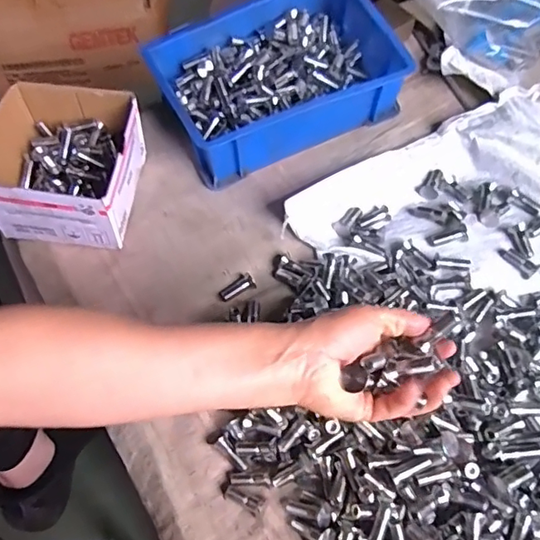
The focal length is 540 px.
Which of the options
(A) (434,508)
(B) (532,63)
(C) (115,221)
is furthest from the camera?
(B) (532,63)

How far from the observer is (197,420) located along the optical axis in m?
0.467

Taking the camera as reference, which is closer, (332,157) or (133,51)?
(332,157)

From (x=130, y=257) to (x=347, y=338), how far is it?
29.9 centimetres

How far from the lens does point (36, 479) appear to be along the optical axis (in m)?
0.639

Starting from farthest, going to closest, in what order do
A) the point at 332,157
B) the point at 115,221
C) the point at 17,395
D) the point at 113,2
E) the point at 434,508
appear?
the point at 113,2 → the point at 332,157 → the point at 115,221 → the point at 434,508 → the point at 17,395

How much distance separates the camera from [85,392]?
31.7 cm

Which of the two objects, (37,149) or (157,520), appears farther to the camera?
(37,149)

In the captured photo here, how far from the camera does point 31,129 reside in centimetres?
60.3

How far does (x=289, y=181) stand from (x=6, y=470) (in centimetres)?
47.5

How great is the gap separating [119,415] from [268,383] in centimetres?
9.7

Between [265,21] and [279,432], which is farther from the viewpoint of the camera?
[265,21]

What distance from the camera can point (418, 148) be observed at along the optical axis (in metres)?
0.647

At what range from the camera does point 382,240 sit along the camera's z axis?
0.579m

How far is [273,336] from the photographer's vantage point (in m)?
0.352

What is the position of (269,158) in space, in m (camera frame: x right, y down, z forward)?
(-0.002, -0.124, 0.624)

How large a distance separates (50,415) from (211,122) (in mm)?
397

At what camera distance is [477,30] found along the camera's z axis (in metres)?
0.701

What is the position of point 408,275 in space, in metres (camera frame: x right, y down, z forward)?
(0.138, 0.007, 0.547)

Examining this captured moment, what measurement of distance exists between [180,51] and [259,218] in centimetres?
22.0

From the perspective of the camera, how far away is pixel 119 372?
0.320 meters

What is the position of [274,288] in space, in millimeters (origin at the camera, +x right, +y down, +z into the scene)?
(4, 20, 552)

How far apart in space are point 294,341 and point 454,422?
0.643 feet
